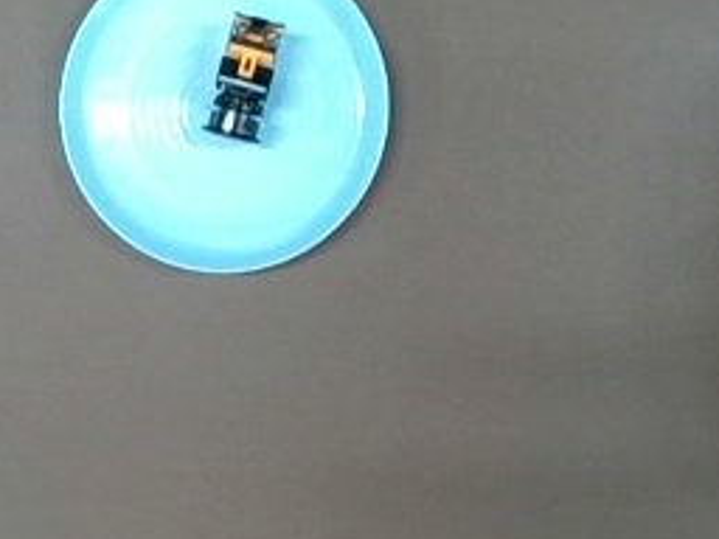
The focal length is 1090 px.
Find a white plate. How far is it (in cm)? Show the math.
Position in the image: (206, 203)
Endpoints: (60, 106), (388, 106)
Size in pixels = 388 - 60 = 328 px
Real size ≈ 18.5 cm
Depth = focal length · real size / size in pixels = 1090 · 18.5 / 328 = 61.5 cm
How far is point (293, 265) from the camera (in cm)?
63.4
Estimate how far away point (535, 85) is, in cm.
61.8
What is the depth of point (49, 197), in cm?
63.7
